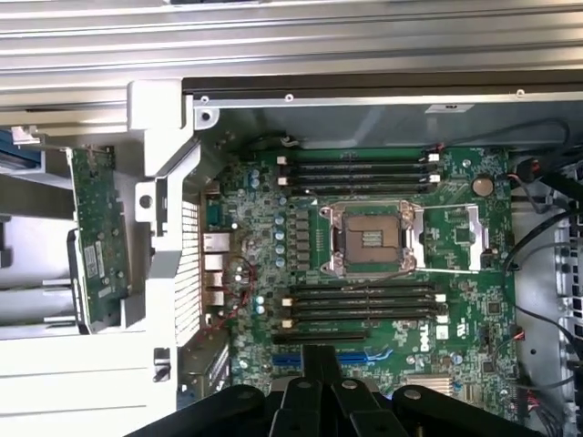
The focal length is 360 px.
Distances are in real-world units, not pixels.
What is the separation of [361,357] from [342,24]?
0.349m

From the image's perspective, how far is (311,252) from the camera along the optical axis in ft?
1.181

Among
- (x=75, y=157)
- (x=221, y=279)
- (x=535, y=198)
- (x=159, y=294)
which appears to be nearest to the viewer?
(x=159, y=294)

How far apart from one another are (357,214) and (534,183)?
19.4 centimetres

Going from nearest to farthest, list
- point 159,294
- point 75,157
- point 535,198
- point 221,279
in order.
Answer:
point 159,294 → point 75,157 → point 221,279 → point 535,198

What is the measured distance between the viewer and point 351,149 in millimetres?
362

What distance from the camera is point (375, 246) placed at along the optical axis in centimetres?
35.8

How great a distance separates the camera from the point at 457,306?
35.6 centimetres

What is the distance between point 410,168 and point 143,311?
307mm

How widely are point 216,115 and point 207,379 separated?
185 millimetres

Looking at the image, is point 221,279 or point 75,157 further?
point 221,279

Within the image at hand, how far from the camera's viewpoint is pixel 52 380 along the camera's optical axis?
0.372m

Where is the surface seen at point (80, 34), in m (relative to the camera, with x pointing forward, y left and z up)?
(0.388, 0.230, 0.207)

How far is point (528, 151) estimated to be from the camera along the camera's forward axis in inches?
14.10

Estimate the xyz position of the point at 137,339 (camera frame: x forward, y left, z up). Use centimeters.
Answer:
(37.3, 16.1, -12.2)

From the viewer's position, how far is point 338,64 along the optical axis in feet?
1.261

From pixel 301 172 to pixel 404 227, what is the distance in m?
0.116

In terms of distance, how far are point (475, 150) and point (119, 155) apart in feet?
1.172

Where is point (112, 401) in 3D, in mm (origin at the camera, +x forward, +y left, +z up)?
(371, 186, -188)

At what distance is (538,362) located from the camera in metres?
0.367

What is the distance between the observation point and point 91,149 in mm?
312

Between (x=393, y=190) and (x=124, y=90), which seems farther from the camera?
(x=124, y=90)
